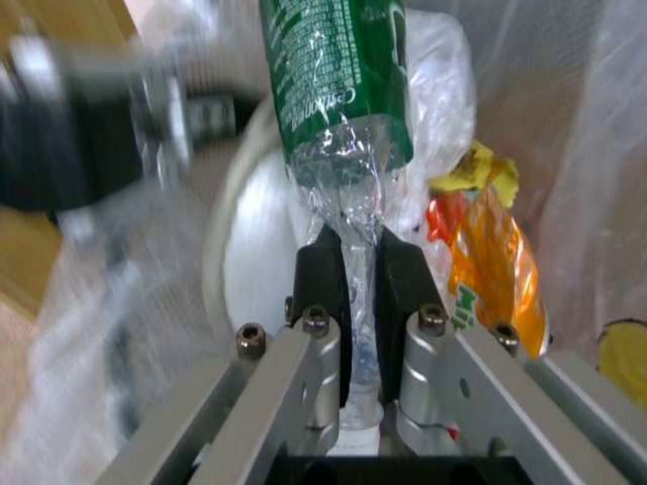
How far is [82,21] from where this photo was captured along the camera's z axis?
463 mm

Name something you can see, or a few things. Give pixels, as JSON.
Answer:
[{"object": "orange wrapper", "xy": [495, 262]}, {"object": "white slipper", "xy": [263, 270]}]
